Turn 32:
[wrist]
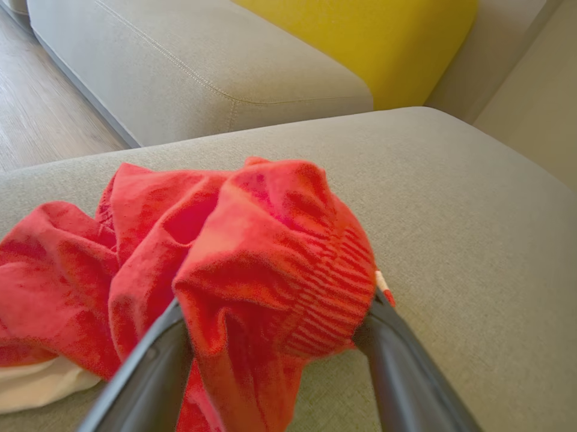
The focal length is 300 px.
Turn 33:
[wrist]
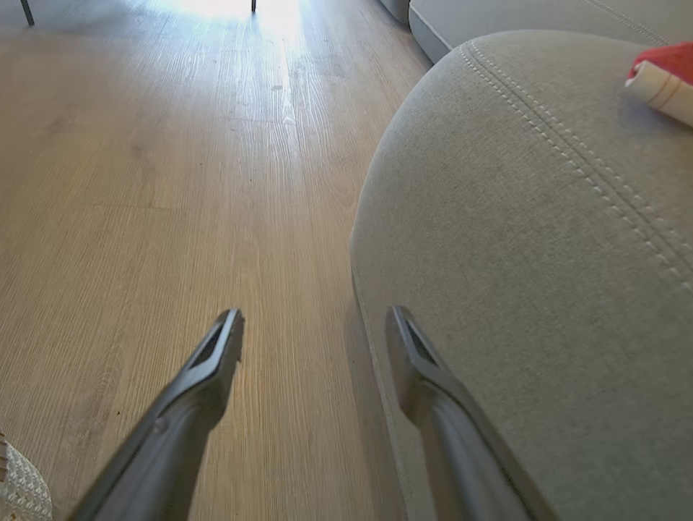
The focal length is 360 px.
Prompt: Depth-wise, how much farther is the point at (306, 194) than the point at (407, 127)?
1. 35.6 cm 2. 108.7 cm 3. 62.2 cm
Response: 1.

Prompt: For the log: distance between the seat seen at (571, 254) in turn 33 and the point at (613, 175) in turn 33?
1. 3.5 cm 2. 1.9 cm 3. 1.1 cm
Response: 1.

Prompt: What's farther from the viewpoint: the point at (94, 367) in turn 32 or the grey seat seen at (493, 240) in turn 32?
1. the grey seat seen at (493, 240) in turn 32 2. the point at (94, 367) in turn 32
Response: 1.

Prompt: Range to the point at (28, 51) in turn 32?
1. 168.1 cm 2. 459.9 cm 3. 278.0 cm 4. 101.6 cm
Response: 4.

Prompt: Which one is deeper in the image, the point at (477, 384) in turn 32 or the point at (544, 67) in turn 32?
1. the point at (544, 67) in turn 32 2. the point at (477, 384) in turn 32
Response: 1.

